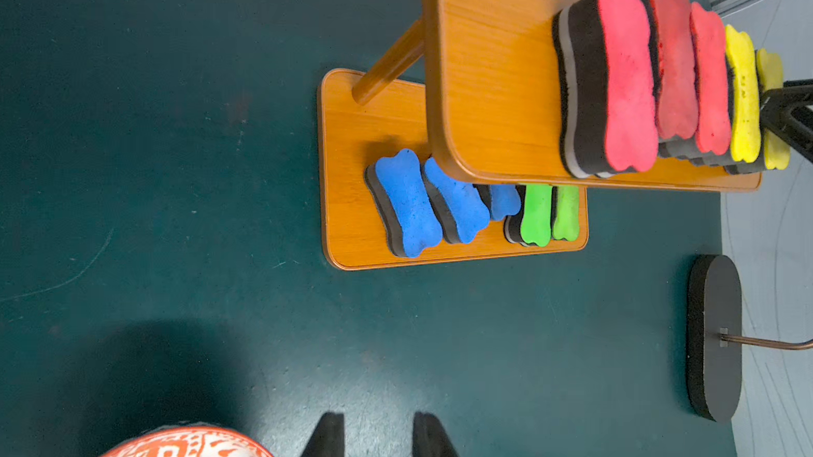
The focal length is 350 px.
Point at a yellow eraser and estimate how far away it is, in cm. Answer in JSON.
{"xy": [746, 138], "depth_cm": 18.4}
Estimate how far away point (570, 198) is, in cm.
32.1
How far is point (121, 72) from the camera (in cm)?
19.4
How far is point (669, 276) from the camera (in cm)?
46.3
